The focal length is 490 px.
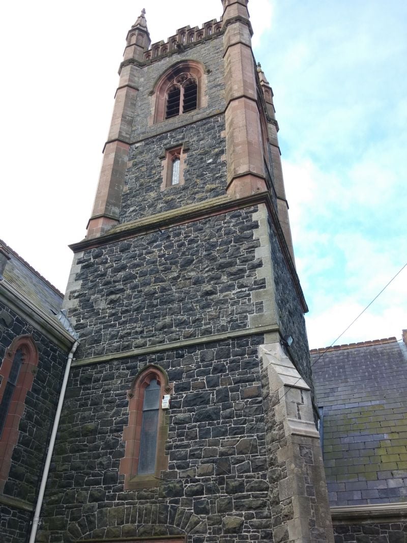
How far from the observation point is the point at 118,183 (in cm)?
1525

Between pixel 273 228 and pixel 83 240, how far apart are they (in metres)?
5.24

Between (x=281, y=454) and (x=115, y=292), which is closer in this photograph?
(x=281, y=454)

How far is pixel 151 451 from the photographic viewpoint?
9.49 meters

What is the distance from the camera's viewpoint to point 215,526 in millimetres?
8109

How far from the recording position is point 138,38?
2105cm

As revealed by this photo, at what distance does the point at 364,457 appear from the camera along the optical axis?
466 inches

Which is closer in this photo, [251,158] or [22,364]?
[22,364]

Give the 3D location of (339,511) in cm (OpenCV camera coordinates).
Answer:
(287, 507, 1033)

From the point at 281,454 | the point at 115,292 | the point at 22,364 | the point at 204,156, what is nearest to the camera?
the point at 281,454

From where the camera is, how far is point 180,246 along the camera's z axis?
40.2 feet

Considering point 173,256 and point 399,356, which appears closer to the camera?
point 173,256

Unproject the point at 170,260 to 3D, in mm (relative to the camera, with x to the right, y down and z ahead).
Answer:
(-823, -277, 12094)

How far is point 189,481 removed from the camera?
872cm

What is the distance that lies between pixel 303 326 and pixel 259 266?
4.66 m

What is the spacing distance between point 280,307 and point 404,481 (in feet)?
15.4

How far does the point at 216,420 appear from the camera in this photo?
9172mm

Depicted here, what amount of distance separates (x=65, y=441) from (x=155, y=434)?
6.60 ft

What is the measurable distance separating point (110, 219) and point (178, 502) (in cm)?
827

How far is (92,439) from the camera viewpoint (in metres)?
9.97

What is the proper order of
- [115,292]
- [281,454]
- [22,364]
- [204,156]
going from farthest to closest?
[204,156] → [115,292] → [22,364] → [281,454]

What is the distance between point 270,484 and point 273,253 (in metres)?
5.47

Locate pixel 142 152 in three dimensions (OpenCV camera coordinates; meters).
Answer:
(-1.99, -3.89, 15.99)
